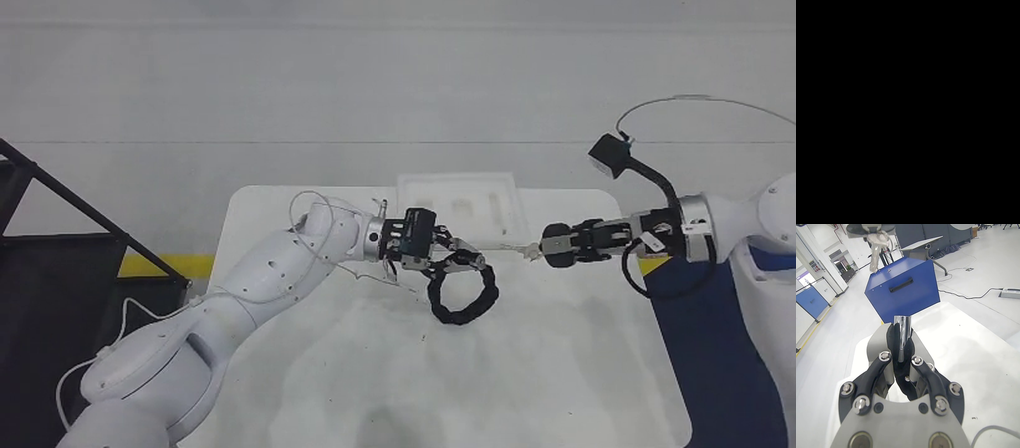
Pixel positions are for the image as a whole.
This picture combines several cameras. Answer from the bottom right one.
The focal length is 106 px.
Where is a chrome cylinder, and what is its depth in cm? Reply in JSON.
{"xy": [902, 329], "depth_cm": 11.1}
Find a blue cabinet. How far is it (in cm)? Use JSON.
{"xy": [904, 293], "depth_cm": 61.0}
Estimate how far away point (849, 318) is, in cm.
276.0
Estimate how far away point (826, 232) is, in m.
5.024
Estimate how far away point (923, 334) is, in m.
0.481
